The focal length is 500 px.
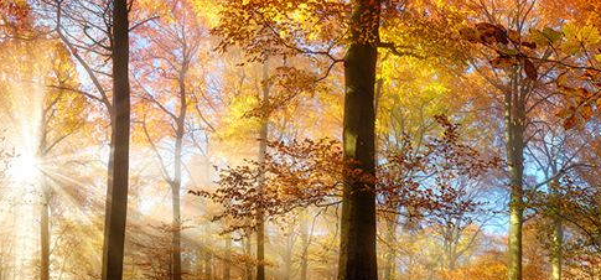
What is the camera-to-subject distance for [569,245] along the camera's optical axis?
27.4 ft

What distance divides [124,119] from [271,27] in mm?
4110

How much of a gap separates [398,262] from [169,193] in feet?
45.2

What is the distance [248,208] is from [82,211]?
51.1 ft

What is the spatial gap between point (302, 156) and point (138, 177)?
18.0 metres

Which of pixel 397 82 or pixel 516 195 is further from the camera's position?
pixel 397 82

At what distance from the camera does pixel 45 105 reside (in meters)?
16.9

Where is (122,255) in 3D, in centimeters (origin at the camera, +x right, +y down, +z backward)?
(-369, 240, -996)

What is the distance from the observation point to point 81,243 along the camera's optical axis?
26.5 meters

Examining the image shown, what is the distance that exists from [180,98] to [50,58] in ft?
16.0

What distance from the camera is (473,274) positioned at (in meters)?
21.3

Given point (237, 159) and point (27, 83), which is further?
point (237, 159)

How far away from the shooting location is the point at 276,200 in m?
8.39

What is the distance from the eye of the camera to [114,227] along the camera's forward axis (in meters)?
9.85

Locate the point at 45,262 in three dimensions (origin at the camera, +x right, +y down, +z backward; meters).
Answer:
(-9.45, 4.53, -17.50)

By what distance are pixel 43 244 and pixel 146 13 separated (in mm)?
9300

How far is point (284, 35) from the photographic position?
883 centimetres

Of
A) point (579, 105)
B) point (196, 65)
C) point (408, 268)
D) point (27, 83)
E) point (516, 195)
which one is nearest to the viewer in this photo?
point (579, 105)

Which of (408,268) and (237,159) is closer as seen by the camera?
(237,159)

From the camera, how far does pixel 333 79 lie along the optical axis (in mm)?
18673

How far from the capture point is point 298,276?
4153cm

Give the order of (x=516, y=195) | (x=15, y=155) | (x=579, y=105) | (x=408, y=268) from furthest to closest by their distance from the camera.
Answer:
(x=408, y=268), (x=15, y=155), (x=516, y=195), (x=579, y=105)

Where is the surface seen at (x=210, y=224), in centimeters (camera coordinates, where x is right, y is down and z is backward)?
(-513, 480, -2782)
